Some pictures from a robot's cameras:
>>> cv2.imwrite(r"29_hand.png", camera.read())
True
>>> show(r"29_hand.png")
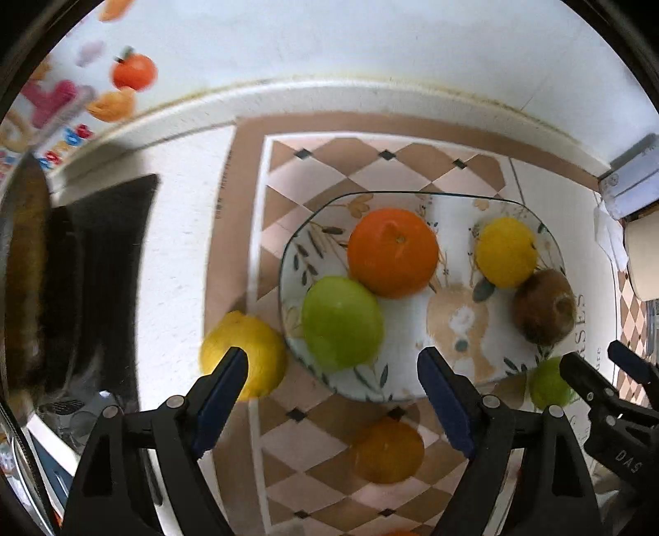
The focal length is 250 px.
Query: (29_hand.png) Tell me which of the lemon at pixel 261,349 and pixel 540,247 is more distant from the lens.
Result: pixel 540,247
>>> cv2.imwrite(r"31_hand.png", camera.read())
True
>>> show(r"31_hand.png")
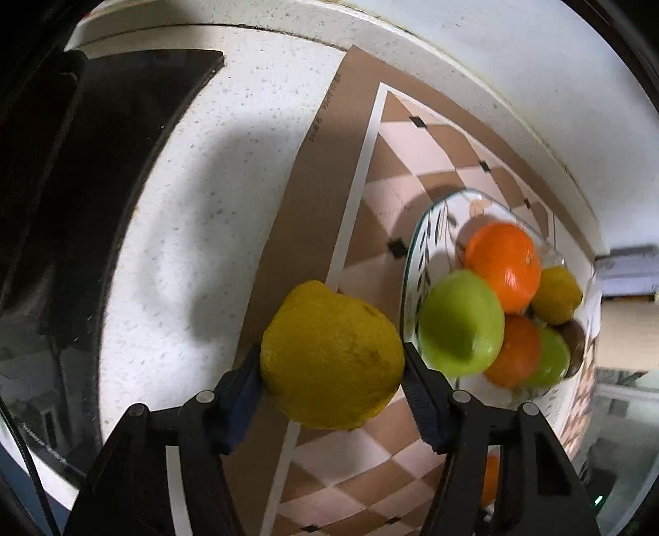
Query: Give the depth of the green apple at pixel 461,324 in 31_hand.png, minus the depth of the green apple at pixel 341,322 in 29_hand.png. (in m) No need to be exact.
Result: -0.03 m
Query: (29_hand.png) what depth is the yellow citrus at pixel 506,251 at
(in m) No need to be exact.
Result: 0.15 m
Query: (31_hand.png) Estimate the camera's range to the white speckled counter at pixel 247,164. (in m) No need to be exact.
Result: 0.14 m
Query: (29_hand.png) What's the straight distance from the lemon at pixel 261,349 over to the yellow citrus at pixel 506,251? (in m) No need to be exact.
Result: 0.18 m
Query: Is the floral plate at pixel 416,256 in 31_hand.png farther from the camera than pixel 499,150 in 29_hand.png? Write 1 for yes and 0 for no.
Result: 0
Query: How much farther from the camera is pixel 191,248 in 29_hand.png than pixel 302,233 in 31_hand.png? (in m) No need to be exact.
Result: 0.07 m
